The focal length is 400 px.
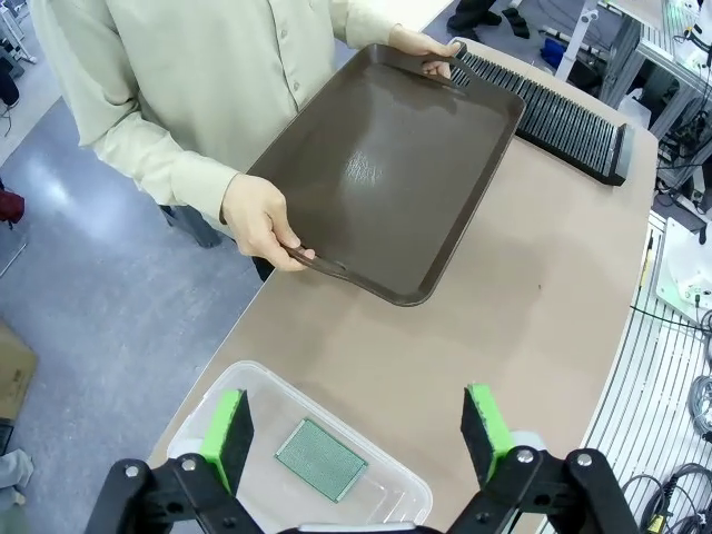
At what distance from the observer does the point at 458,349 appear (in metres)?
0.610

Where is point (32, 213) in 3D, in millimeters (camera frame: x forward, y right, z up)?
(1759, -1865, 343)

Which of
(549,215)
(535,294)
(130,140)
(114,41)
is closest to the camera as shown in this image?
(114,41)

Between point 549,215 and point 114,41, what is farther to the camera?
point 549,215

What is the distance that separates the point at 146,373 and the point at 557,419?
57.95 inches

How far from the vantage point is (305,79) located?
58.0 cm

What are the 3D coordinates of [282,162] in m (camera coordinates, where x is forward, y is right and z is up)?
(0.546, -0.105, 0.154)

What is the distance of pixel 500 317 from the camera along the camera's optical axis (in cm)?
62.8

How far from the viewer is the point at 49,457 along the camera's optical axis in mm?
1280

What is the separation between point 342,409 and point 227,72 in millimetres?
511

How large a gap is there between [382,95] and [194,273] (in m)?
1.268

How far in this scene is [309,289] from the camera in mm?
652

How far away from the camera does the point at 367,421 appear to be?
1.883ft

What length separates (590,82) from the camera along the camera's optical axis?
200.5 cm

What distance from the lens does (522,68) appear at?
2.731 feet

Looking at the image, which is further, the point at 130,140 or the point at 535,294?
the point at 535,294

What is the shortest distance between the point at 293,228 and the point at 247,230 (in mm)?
82

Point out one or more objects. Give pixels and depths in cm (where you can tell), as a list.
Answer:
- PCB (320, 460): 55.2 cm
- box (211, 392)
